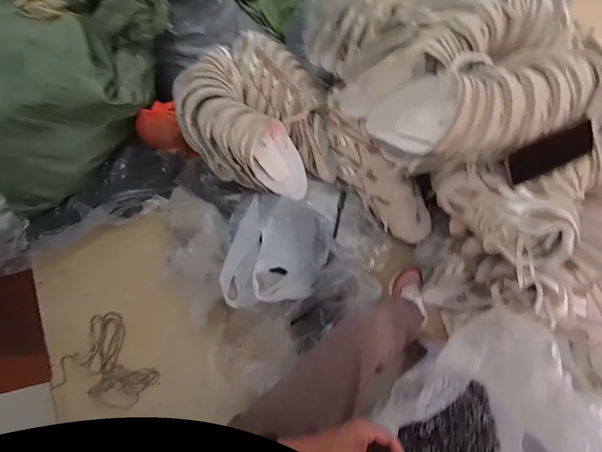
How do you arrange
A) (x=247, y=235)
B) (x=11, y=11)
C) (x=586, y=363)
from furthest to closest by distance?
1. (x=11, y=11)
2. (x=586, y=363)
3. (x=247, y=235)

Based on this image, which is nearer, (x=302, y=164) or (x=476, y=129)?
(x=476, y=129)

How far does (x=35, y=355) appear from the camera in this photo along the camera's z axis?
867mm

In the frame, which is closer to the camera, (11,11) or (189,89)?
(189,89)

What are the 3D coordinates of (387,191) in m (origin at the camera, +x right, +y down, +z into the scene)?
(0.228, -0.092, 0.727)

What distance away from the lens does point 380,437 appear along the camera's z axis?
14.55 inches

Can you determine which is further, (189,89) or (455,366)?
(189,89)

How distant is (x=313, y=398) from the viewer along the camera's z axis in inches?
18.89

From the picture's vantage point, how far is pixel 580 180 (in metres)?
0.534

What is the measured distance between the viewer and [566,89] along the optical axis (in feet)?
1.579

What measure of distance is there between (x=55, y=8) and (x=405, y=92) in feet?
3.808

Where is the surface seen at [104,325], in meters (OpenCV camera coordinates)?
(-0.589, 0.298, 0.828)

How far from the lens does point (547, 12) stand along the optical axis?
54.9 centimetres

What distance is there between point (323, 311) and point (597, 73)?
680mm

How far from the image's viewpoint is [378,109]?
66.1 cm

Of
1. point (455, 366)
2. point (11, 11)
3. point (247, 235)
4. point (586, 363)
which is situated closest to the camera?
point (455, 366)

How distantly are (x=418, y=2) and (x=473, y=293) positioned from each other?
758mm

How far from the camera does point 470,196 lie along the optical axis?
574mm

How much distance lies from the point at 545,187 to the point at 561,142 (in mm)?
83

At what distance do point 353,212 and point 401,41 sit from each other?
1.357 ft

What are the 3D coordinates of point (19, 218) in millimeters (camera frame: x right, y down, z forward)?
(-922, -25, 906)

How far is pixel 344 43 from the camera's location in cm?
74.8

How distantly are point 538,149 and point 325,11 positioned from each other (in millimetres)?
997
